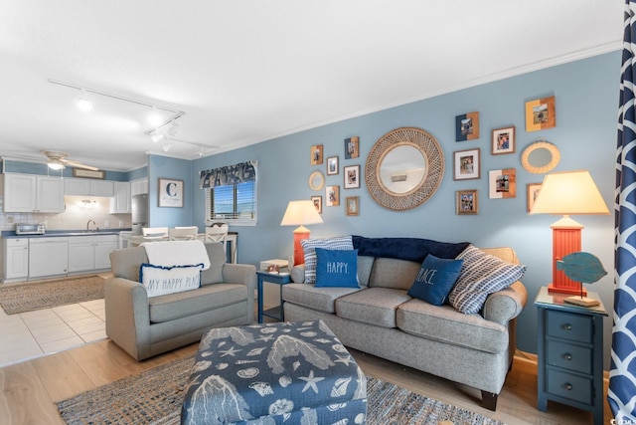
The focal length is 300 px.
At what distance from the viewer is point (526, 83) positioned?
254 cm

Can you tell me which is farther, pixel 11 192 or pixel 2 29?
pixel 11 192

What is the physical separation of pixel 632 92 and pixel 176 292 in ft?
11.4

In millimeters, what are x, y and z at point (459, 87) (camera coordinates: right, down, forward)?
(1343, -1188, 2855)

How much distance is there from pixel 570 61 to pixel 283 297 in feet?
10.3

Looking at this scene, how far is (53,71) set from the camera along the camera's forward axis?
250cm

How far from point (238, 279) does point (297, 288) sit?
784 mm

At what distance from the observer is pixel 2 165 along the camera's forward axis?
581 cm

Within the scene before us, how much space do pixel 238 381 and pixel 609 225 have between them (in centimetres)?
273

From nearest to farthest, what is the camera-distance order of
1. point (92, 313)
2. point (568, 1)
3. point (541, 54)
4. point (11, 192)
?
point (568, 1) < point (541, 54) < point (92, 313) < point (11, 192)

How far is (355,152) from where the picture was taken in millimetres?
3590

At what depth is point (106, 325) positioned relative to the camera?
9.48ft

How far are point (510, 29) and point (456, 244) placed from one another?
1.64 metres

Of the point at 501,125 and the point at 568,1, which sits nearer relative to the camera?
the point at 568,1

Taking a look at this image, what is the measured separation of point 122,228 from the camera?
7367mm

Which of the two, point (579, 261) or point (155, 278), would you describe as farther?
point (155, 278)

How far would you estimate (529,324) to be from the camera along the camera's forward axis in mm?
2502

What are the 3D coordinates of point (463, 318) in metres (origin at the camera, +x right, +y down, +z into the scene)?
(0.94, 0.68, 1.94)

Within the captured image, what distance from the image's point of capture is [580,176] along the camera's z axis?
1.91 meters

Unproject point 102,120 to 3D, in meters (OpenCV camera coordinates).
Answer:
(-2.72, -1.16, 3.81)

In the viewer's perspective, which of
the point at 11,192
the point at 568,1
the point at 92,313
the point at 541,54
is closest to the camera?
the point at 568,1

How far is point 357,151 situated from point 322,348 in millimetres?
2461

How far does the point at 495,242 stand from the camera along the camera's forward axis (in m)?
2.67
